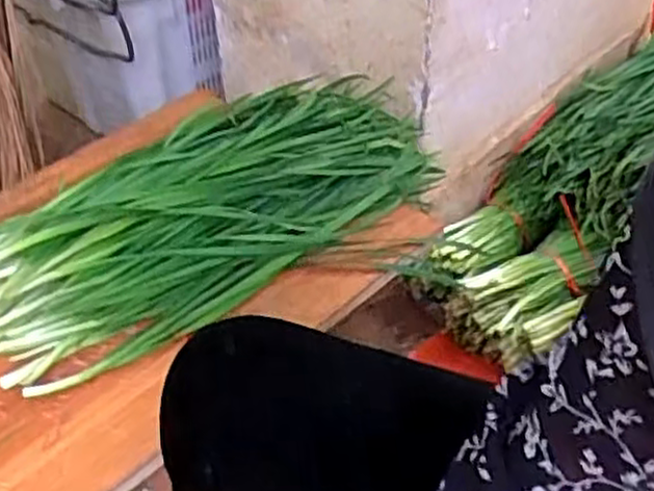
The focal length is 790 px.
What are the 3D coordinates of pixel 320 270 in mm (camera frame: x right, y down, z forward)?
(-6, 23, 709)

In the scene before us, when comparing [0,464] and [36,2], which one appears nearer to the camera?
[0,464]

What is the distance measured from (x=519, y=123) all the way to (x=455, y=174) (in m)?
0.134

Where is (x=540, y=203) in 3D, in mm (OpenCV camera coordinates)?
(271, -54, 1013)

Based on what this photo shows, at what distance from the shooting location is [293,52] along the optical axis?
96.9 centimetres

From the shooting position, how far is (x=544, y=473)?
267 mm

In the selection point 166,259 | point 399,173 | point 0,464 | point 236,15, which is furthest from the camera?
point 236,15

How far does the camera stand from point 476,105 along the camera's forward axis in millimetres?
984

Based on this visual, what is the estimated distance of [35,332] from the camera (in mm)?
625

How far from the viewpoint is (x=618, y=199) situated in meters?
0.983

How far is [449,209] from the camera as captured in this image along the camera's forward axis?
102.0cm

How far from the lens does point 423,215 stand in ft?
2.519

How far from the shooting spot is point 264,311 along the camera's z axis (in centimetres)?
68.3

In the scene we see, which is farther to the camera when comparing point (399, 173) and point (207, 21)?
point (207, 21)

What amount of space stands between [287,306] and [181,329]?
0.093m

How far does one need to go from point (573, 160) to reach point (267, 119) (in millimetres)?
447

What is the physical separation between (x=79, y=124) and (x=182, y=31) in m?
0.330

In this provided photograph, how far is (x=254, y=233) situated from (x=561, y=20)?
0.575 metres

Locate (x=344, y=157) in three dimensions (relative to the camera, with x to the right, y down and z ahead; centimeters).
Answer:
(1.7, -8.5, 76.2)

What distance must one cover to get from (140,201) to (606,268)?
1.544 ft

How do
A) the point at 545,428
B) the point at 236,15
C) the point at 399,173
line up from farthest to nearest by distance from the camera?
the point at 236,15
the point at 399,173
the point at 545,428

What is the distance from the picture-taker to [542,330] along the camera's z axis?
2.953ft
